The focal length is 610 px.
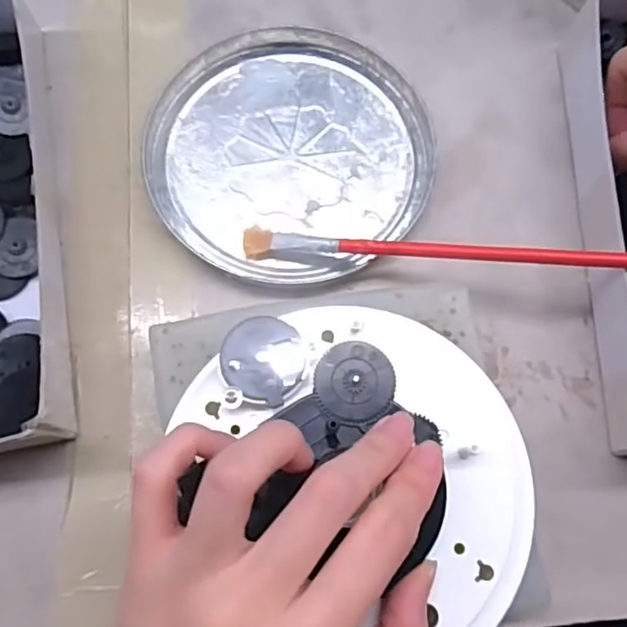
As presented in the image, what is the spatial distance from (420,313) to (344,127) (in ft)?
0.355

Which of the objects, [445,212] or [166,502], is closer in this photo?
[166,502]

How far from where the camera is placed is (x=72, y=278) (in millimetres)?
263

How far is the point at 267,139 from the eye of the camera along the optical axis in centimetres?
28.8

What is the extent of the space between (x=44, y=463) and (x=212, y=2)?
234mm

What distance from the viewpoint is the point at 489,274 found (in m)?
0.271

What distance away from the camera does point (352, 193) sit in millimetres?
282

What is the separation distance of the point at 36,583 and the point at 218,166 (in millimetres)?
189

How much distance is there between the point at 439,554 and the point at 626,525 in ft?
0.307

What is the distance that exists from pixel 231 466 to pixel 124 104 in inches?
8.17

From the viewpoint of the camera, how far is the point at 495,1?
1.024 feet

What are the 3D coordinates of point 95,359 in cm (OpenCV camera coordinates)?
(-9.1, 1.9, 25.5)

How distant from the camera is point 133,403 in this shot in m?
0.253

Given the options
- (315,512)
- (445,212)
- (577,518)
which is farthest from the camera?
(445,212)

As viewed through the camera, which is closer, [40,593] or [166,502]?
[166,502]

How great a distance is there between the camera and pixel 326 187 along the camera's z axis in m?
0.282

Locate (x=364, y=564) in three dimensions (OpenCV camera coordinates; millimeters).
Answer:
(13, 64, 154)

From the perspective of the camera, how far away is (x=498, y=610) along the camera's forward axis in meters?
0.195

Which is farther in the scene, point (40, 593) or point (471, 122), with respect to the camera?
point (471, 122)

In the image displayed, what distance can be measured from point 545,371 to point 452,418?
0.071 meters

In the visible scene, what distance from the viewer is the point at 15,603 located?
23.3 cm

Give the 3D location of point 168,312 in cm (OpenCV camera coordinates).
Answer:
(-6.2, -0.1, 26.3)

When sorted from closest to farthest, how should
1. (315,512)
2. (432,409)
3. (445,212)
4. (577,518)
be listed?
1. (315,512)
2. (432,409)
3. (577,518)
4. (445,212)
